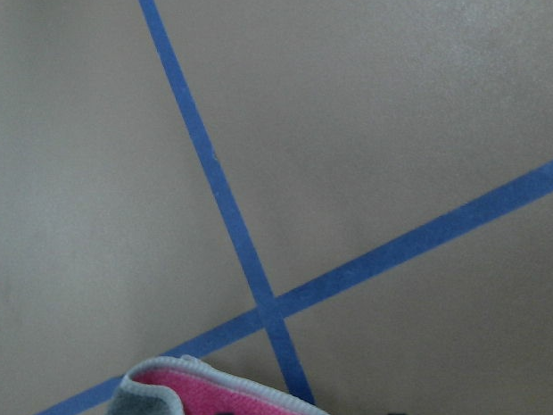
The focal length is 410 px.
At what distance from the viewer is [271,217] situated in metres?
0.199

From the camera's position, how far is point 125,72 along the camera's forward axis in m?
0.258

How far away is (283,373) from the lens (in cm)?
18.5

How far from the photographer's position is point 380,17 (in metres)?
0.190

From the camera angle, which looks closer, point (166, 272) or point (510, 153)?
point (510, 153)

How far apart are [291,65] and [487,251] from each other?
0.409 ft

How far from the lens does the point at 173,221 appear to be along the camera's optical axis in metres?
0.224

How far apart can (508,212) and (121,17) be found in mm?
252

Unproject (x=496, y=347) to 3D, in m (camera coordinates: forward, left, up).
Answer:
(0.151, -0.081, -0.052)

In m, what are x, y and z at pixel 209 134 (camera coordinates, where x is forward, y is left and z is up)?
(0.223, 0.036, 0.040)

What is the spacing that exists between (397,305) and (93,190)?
0.191m

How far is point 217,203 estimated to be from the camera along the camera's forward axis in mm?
214

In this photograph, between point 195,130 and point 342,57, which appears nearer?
point 342,57

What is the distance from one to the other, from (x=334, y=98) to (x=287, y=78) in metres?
0.028

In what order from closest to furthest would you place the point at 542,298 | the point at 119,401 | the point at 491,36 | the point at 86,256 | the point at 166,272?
the point at 542,298
the point at 491,36
the point at 119,401
the point at 166,272
the point at 86,256

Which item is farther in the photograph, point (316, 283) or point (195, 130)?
point (195, 130)

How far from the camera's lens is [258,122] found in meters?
0.210

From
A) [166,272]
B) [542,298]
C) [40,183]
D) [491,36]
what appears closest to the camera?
[542,298]

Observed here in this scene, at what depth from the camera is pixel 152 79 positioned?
24.6 cm

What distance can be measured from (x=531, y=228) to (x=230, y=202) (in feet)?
0.432

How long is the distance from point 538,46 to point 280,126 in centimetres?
11.1

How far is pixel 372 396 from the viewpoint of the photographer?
167mm

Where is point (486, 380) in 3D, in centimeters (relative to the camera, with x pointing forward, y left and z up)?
(15.1, -7.7, -6.4)
